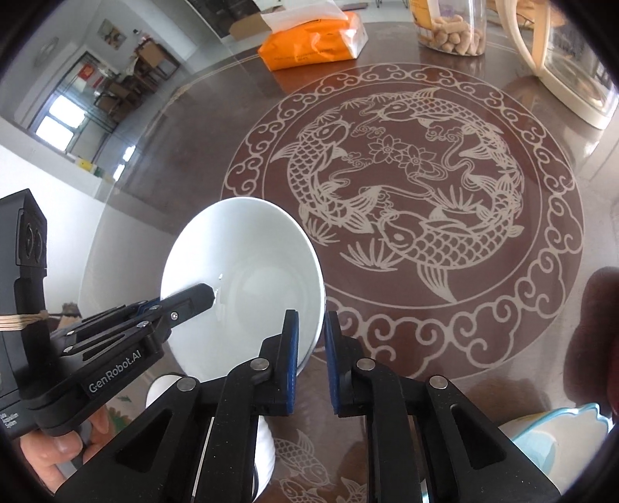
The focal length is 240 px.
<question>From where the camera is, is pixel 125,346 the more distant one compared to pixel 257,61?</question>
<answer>No</answer>
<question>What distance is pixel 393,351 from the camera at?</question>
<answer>13.8 cm</answer>
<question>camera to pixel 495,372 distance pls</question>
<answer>10.5 cm</answer>
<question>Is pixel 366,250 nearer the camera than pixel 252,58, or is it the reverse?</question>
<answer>Pixel 366,250</answer>
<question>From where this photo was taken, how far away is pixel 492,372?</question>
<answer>10.6 cm</answer>
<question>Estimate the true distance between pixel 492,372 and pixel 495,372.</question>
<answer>0.2 cm</answer>
